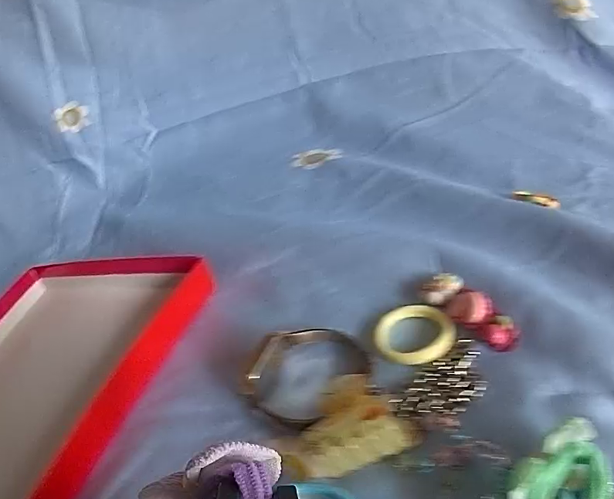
Say the depth of the spot at pixel (510,419).
=> approximately 17.9 cm
Does the spot at pixel (287,201) fall at a range of less than 20 cm from the camera?
=> nope
I'd like to know the distance between the blue flowered bedsheet at (318,76) and the spot at pixel (510,419).
=> approximately 41.2 cm
Report the depth value at the blue flowered bedsheet at (318,76).
=> approximately 49.4 cm
Need the camera-distance difference: the spot at pixel (104,149) minus the spot at pixel (289,212).
=> approximately 18.0 cm
How far away from the viewer does the spot at pixel (151,300) sit?
=> approximately 33.6 cm
Straight-line distance, the spot at pixel (151,300) to the spot at pixel (433,115)?
=> approximately 30.0 cm
